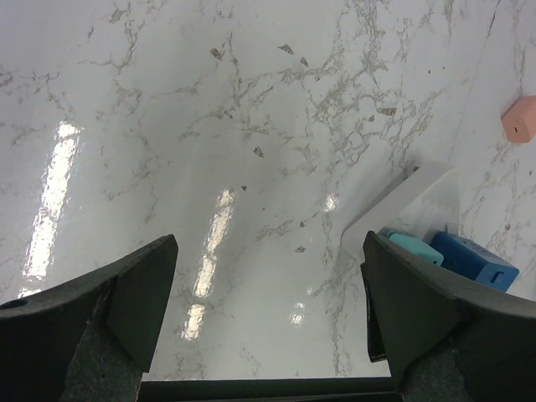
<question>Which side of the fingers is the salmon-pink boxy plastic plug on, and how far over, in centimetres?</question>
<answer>30.4 cm to the right</answer>
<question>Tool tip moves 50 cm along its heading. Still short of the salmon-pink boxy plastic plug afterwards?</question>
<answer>no</answer>
